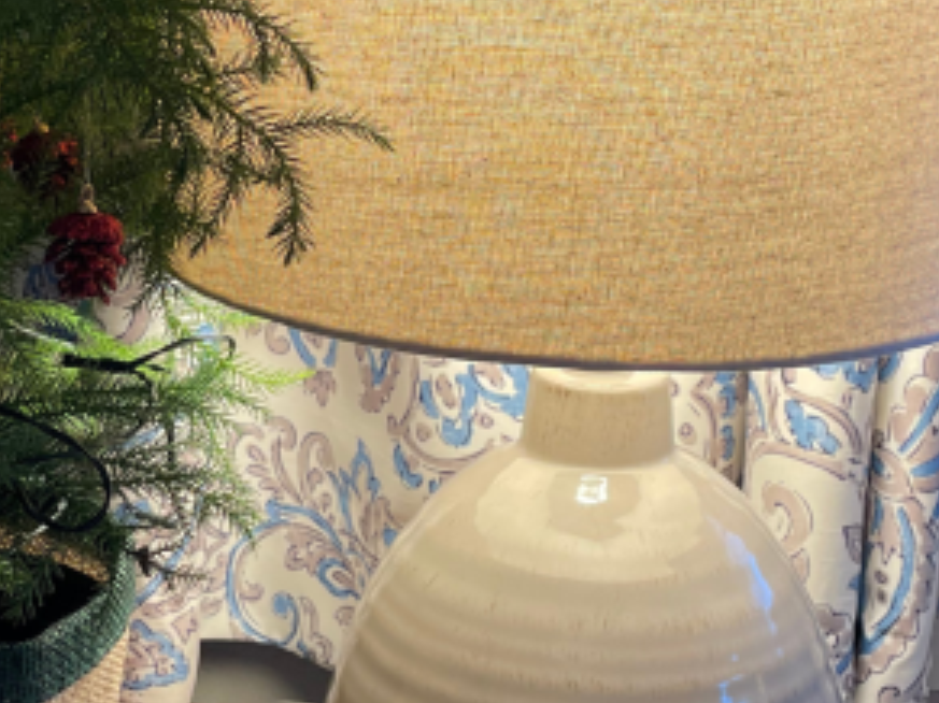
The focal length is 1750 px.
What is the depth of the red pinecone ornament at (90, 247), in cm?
62.7
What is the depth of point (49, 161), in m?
0.663
